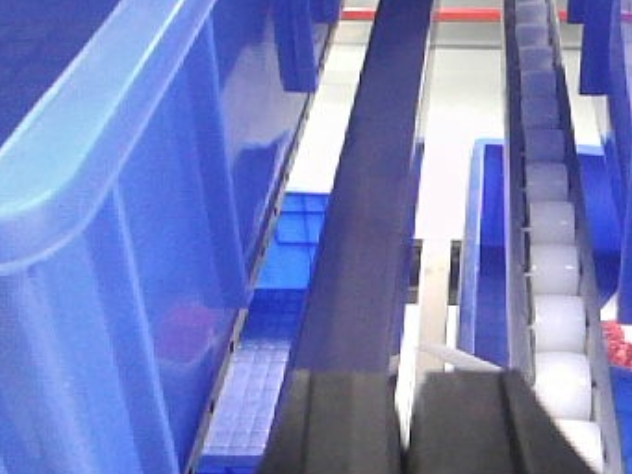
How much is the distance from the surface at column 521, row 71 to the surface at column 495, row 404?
0.510 meters
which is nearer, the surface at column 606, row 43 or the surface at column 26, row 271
the surface at column 26, row 271
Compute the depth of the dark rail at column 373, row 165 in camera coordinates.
0.472 meters
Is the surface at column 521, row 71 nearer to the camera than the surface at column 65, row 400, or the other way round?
the surface at column 65, row 400
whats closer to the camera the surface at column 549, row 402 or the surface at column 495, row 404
the surface at column 495, row 404
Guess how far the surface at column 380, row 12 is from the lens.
0.618 meters
